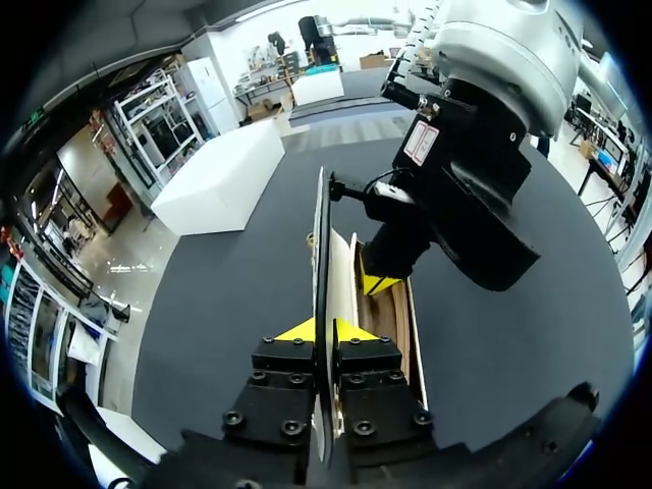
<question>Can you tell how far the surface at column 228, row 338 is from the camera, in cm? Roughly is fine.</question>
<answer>34 centimetres</answer>
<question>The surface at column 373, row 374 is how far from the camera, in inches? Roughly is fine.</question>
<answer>3 inches</answer>
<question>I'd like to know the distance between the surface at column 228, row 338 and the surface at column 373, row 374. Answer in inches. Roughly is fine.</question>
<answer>14 inches</answer>
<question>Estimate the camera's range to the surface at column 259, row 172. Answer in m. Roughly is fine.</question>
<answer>0.58 metres</answer>
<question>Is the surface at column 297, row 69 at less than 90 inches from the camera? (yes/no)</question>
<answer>no</answer>
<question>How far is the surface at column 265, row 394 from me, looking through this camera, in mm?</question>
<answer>62 millimetres</answer>
